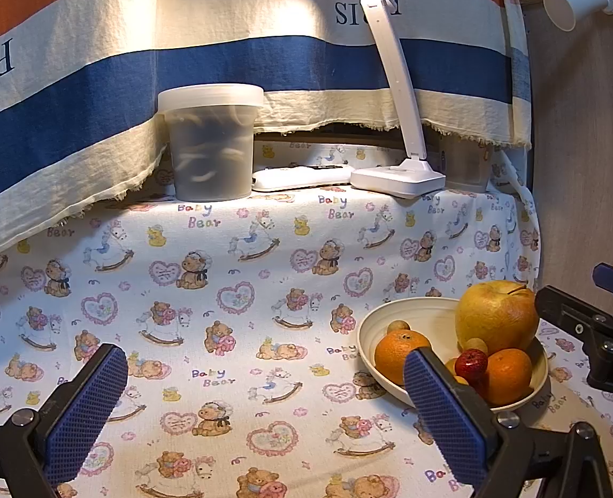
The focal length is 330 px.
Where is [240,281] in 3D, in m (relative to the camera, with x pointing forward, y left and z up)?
(0.302, 0.062, -0.030)

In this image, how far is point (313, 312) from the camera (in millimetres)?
339

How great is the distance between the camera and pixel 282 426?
8.49 inches

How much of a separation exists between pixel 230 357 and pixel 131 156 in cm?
20.3

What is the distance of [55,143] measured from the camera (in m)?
0.183

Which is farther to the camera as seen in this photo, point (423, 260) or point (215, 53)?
point (423, 260)

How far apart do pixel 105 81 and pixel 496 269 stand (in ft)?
1.630

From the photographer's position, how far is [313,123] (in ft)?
1.175

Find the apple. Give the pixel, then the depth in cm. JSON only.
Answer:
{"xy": [497, 315], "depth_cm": 24.7}

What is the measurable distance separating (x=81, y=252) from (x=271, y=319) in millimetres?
193

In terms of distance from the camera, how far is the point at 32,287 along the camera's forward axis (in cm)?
22.4

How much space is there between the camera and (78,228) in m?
0.232

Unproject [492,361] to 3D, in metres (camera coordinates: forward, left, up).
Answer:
(0.227, -0.156, -0.090)

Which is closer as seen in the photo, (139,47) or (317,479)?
(317,479)

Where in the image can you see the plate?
(377, 330)

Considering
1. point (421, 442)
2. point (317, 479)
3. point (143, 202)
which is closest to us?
point (317, 479)

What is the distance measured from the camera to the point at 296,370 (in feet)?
0.935

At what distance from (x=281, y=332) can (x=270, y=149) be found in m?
0.226

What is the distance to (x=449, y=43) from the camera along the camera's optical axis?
0.306 m
